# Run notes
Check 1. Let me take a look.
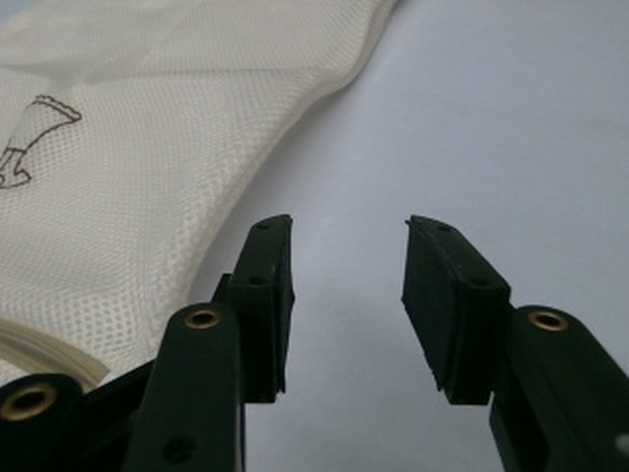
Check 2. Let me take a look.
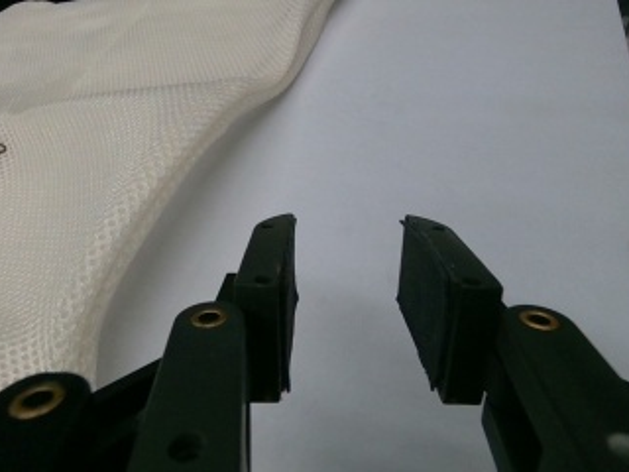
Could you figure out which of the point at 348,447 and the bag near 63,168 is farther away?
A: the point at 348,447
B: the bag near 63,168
B
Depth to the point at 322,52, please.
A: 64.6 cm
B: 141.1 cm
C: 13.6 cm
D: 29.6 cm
D
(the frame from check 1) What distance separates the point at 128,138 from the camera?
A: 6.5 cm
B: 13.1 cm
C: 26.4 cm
C
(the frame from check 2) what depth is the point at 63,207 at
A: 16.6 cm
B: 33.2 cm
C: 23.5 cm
C
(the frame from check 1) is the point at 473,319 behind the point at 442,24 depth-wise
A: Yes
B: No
B
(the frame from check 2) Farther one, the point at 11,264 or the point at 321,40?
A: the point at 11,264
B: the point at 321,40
B
